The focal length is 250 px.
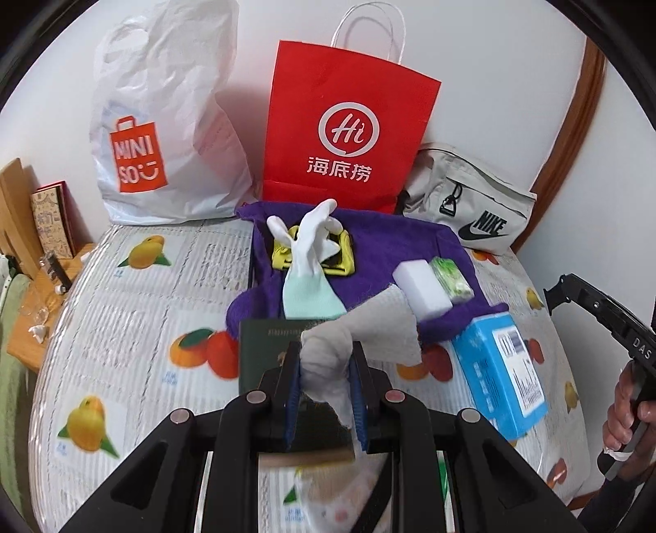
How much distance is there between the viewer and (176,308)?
25.0 centimetres

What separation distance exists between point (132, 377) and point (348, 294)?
0.884 ft

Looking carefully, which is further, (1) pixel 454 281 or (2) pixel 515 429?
(1) pixel 454 281

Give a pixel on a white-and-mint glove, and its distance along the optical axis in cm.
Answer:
[310, 267], 27.6 cm

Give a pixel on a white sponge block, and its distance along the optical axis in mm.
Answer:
[422, 293], 299 mm

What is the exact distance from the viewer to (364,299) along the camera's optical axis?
0.31 m

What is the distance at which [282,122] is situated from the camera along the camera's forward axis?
0.952ft

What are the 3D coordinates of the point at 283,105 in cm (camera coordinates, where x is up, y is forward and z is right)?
(23.9, 27.1, -5.4)

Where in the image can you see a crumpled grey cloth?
(328, 361)

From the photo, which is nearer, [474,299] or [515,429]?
[515,429]

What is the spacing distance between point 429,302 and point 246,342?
219 mm

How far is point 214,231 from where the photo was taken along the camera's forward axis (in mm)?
338

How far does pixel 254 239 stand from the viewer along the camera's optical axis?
289mm

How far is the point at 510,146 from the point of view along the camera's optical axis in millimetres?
424

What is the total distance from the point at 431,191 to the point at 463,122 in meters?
0.20

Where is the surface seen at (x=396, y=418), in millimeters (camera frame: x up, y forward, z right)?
(-41, 68, 22)

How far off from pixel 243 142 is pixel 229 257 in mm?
227

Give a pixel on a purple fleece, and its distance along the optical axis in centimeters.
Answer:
[390,250], 38.6 centimeters

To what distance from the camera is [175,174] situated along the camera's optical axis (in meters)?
0.24

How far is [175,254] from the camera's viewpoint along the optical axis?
0.30 meters
